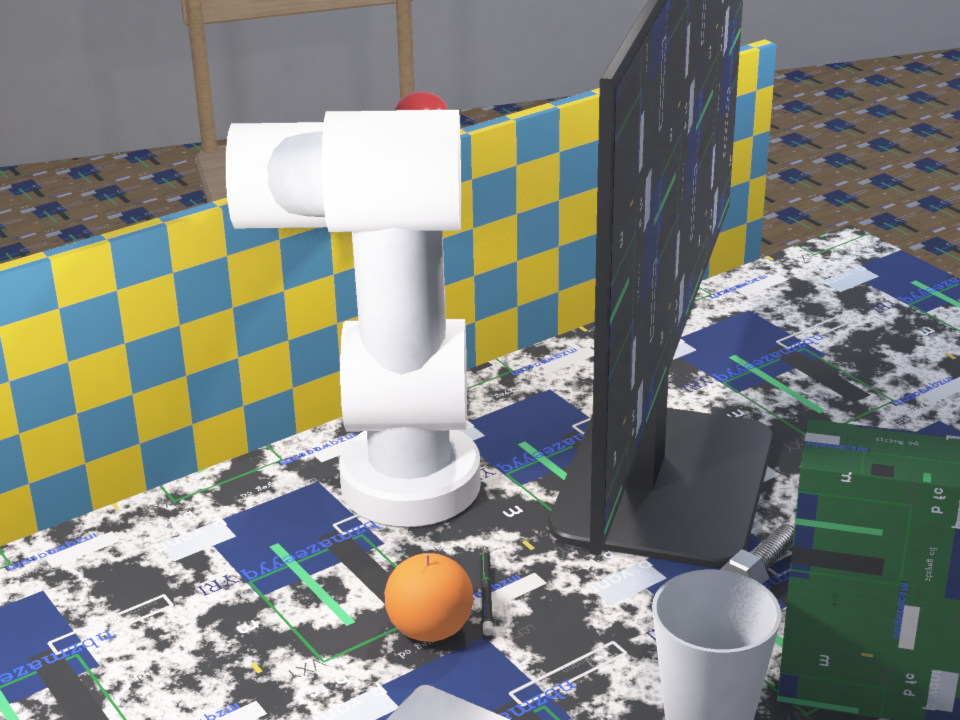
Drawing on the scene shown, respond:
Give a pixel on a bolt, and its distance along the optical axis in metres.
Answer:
(762, 554), 1.364 metres

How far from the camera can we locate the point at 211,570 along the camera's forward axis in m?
1.40

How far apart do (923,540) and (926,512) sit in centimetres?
2.4

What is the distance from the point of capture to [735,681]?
1.16 m

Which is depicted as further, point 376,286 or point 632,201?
point 376,286

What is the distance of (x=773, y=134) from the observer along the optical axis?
4.25m

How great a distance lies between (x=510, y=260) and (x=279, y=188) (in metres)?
0.46

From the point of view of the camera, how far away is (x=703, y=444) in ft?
5.00

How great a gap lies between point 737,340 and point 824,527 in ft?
1.84

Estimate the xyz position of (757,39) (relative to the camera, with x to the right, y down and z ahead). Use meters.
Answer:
(0.756, -0.874, 4.557)

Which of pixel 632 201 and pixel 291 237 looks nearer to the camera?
pixel 632 201

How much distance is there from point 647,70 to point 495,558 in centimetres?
47.7

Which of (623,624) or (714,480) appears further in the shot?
(714,480)

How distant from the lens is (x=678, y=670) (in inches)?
46.06

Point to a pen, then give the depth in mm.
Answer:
[486,594], 1351 mm

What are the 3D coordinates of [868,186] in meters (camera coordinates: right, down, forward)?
(0.925, -0.413, 3.981)

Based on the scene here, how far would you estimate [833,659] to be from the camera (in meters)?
1.22

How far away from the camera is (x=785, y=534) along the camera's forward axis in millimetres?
1387

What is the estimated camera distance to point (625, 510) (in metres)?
1.44
